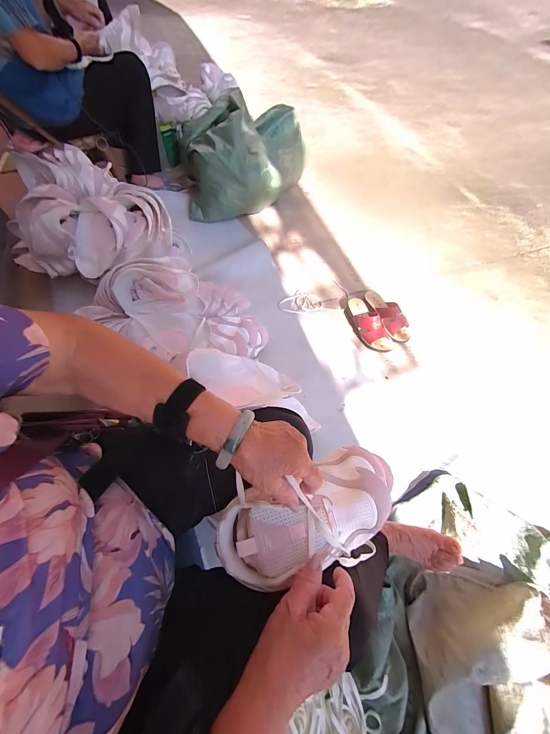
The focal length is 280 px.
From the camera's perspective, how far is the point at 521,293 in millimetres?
1112

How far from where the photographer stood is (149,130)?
3.621 ft

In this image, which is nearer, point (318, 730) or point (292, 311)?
point (318, 730)

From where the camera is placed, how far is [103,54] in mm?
988

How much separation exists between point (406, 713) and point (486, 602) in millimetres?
251

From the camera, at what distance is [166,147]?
1261mm

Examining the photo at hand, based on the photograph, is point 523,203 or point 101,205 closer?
point 101,205

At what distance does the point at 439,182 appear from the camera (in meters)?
1.442

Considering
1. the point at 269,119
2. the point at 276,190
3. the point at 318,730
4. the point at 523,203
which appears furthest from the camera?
the point at 523,203

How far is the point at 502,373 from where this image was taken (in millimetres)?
889

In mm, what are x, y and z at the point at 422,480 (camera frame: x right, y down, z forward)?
(393, 301, 748)

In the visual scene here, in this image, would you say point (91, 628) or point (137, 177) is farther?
point (137, 177)

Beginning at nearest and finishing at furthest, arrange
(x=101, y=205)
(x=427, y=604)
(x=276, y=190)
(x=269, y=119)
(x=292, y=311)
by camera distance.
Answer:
(x=427, y=604), (x=101, y=205), (x=292, y=311), (x=276, y=190), (x=269, y=119)

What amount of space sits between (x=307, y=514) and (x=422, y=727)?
555 millimetres

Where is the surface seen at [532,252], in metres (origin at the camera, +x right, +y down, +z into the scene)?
(1.144, -0.506, 1.247)

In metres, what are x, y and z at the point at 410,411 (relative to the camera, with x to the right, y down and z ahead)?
(0.413, 0.136, 0.856)

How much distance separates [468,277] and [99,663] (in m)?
1.429

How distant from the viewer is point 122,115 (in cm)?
105.2

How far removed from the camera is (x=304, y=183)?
53.63 inches

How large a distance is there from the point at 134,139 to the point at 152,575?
1.444 meters

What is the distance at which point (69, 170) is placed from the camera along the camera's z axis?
0.879m

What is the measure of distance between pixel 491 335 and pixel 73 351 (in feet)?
3.857

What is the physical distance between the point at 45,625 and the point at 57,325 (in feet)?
0.748
